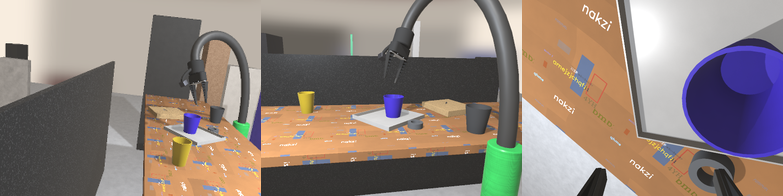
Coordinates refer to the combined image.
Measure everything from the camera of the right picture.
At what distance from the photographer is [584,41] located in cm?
28.8

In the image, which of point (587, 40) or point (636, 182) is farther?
point (636, 182)

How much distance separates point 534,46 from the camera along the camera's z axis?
0.331m

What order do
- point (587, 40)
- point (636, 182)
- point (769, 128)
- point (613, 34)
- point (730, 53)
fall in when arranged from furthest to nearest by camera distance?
1. point (636, 182)
2. point (587, 40)
3. point (613, 34)
4. point (730, 53)
5. point (769, 128)

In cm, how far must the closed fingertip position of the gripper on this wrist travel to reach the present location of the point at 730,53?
14.7

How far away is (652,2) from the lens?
0.744 feet

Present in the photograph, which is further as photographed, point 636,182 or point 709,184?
point 636,182

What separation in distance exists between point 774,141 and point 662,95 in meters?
0.139

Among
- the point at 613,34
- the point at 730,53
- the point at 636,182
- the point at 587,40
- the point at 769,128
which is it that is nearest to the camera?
the point at 769,128

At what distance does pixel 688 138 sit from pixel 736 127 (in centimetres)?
10.1

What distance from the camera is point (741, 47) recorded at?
13.2cm

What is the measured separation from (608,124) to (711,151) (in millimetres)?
159

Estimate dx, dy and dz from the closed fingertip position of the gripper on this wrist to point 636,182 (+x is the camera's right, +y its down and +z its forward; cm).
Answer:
(-3.0, 10.1, 25.6)

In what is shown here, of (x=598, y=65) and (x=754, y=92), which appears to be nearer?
(x=754, y=92)

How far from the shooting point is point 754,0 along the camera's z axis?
0.621 feet

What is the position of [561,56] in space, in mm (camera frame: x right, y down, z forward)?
(-130, -60, 317)

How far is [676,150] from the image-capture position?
30.1 cm

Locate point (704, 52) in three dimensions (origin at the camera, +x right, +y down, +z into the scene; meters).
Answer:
(0.053, -0.047, 0.226)

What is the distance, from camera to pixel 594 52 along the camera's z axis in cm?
28.9

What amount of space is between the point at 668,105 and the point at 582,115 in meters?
0.156

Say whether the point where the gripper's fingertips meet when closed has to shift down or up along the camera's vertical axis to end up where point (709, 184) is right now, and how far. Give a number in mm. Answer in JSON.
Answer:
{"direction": "down", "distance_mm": 71}

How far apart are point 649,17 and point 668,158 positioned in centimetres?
19.0

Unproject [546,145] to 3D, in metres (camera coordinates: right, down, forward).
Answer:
(-0.888, 0.394, 1.854)

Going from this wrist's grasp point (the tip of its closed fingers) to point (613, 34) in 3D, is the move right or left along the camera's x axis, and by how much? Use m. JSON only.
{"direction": "left", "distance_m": 0.050}

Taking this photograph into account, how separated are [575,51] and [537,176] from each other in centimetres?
228.7

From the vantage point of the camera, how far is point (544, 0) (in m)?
0.287

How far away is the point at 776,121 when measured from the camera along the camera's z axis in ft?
0.558
